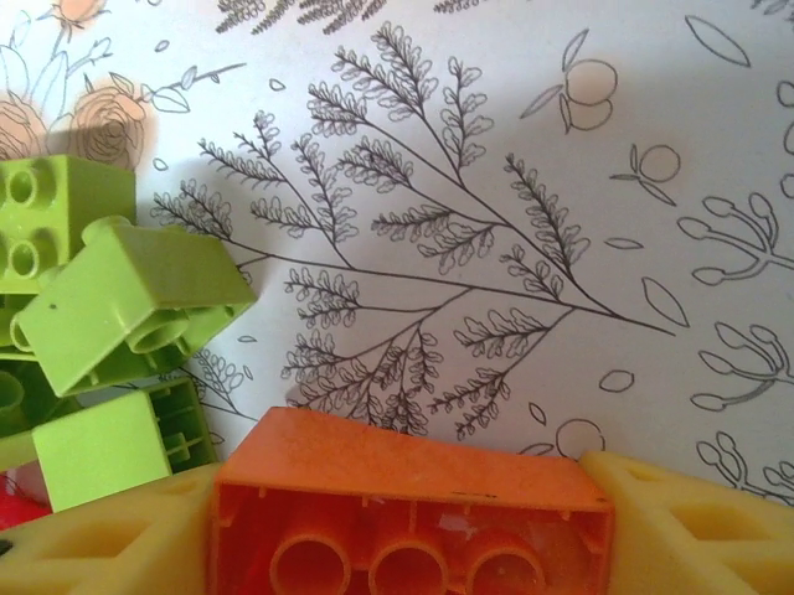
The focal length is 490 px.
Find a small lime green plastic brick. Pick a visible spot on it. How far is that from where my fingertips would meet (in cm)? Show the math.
Where the fingertips would meet: at (406, 481), depth ≈ 9.3 cm
Small lime green plastic brick: at (144, 296), depth ≈ 8.6 cm
Ahead = object depth - fingertip depth = 8.6 - 9.3 = -0.7 cm
Right of the fingertips ≈ -4.7 cm
Down from the fingertips ≈ -3.6 cm
Straight-line distance = √(ahead² + right² + down²) = √((-0.7)² + (-4.7)² + (-3.6)²) = 6.0 cm
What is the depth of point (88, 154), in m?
0.13
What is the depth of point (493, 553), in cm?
7.8
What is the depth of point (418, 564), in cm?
8.2
